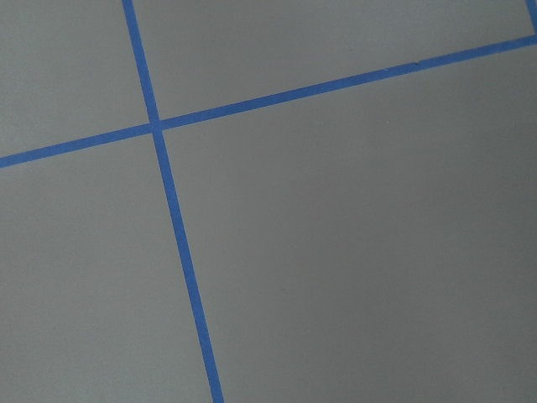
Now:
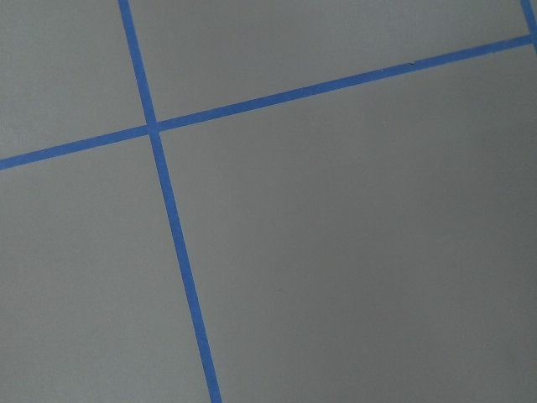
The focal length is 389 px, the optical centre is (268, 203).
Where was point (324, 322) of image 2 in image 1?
[326, 322]
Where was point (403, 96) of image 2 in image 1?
[407, 96]
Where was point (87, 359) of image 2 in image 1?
[89, 358]
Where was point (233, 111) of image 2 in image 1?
[236, 110]
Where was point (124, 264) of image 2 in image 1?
[126, 262]
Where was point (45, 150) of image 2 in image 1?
[47, 148]
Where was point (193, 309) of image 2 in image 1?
[195, 308]
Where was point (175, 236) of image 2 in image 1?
[178, 235]
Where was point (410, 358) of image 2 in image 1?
[413, 359]
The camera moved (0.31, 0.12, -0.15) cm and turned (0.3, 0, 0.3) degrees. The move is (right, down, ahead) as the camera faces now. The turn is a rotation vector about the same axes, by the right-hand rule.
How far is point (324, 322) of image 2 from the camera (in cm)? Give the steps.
Same point in image 1: (326, 322)
Lens distortion: small
Without the rotation = (326, 322) rotated by (-0.3, 0, -0.3) degrees = (327, 324)
Shift in x = 327 - 324 = 3 px, too small to triangulate
Depth by eye ≈ 37.5 cm
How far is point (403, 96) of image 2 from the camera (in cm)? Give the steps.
Same point in image 1: (407, 96)
Lens distortion: small
Without the rotation = (407, 96) rotated by (-0.3, 0, -0.3) degrees = (406, 97)
Shift in x = 406 - 403 = 3 px, too small to triangulate
Depth by eye ≈ 38.9 cm
